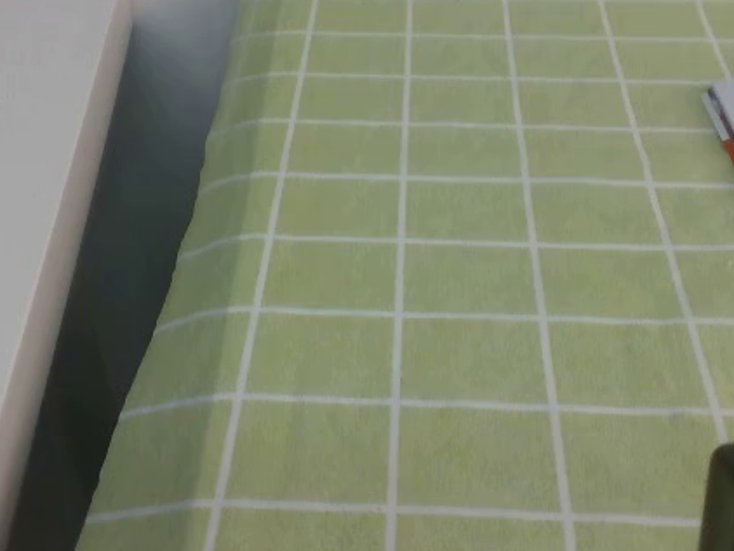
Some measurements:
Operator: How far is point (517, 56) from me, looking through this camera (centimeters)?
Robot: 49.9 centimeters
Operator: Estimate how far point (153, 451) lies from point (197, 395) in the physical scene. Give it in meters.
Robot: 0.025 meters
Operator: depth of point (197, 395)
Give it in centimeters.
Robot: 33.2 centimeters
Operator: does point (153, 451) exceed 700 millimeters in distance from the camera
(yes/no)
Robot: no
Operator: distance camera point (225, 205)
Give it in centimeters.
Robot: 41.7 centimeters
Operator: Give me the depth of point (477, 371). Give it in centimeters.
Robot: 34.0 centimeters
